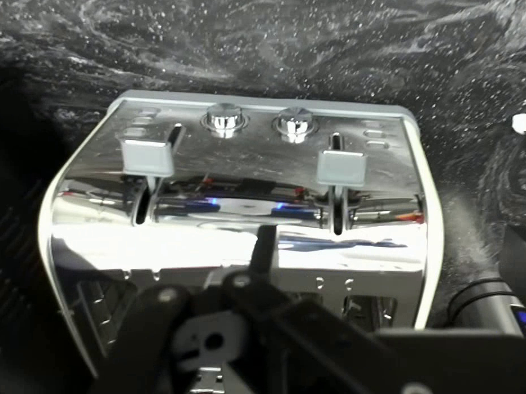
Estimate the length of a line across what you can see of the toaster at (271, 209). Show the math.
True size ≈ 26.3 cm
Opposite edges: (38, 243), (434, 186)
Size in the image = √((434 - 38)² + (243 - 186)²) = 400 px
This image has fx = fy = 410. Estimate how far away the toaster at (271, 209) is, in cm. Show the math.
Depth = focal length × true size / size in the image = 410 × 26.3 / 400 = 27.0 cm
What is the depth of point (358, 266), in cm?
26.5
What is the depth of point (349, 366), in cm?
7.7
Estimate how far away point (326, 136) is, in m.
0.328
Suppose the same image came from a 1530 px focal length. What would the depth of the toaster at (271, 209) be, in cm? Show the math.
Depth = focal length × true size / size in the image = 1530 × 26.3 / 400 = 100.6 cm
